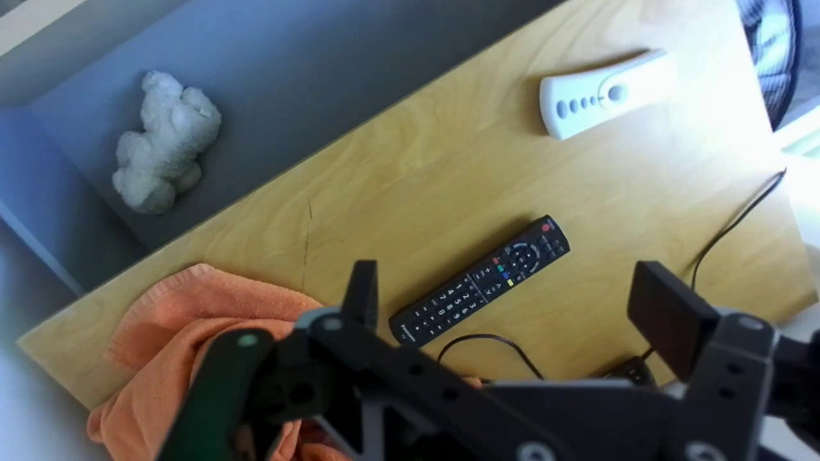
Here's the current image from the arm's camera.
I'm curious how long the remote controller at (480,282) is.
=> 21.1 centimeters
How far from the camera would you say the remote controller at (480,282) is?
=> 50.2 centimeters
